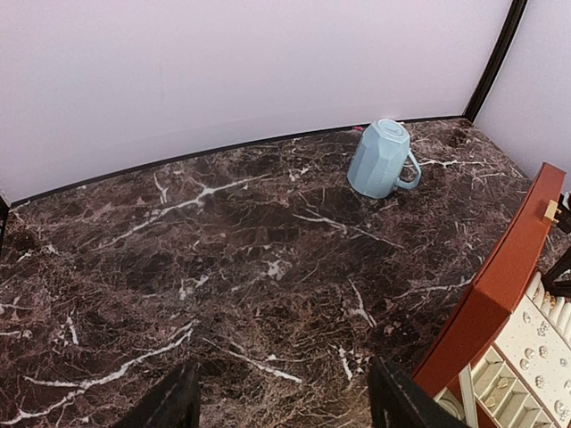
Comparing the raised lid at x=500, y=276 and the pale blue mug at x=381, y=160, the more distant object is the pale blue mug.
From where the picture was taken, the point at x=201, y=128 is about 0.499 meters away.
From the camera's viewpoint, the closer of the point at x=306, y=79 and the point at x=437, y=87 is the point at x=306, y=79.
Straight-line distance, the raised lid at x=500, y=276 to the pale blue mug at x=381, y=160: 0.305 meters.
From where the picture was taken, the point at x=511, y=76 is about 0.616 meters away.
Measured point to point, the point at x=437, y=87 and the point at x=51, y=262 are 0.870 meters apart.
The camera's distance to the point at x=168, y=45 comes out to 0.367 meters.
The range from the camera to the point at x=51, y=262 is 0.341 meters.
